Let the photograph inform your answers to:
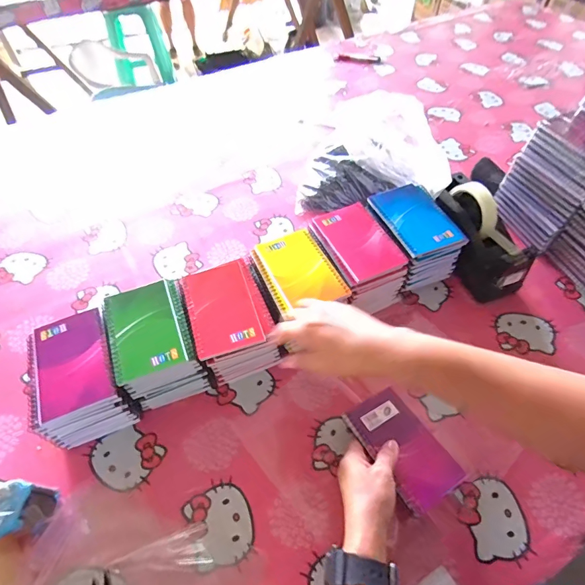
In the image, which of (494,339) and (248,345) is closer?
(248,345)

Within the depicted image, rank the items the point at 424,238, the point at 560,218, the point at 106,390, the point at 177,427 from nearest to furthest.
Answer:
the point at 106,390 → the point at 177,427 → the point at 424,238 → the point at 560,218

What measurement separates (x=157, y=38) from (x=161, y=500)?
261.5 cm

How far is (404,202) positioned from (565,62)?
3.061ft

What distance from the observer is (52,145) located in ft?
3.067

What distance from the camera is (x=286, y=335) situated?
394 mm

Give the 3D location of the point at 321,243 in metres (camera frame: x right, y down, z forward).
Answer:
(0.043, -0.071, 0.553)

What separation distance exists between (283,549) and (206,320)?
271 millimetres

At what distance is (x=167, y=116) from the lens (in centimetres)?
104.3

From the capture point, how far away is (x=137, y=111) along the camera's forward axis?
1.090 m

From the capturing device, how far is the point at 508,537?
42.0 cm

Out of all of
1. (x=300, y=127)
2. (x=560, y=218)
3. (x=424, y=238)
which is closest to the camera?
(x=424, y=238)

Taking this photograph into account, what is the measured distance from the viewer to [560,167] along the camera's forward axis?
0.585 meters

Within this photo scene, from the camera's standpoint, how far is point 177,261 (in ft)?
2.143

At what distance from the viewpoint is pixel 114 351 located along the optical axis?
454 millimetres

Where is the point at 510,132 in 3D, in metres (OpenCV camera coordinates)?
(0.499, -0.366, 0.877)

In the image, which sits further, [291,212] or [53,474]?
[291,212]

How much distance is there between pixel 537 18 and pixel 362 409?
1507 mm

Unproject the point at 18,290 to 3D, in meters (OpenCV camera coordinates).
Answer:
(-0.444, -0.004, 0.619)

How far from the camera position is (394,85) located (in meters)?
1.014

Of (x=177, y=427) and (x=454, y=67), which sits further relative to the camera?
(x=454, y=67)

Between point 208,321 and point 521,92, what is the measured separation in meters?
1.008

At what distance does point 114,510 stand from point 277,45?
2424mm
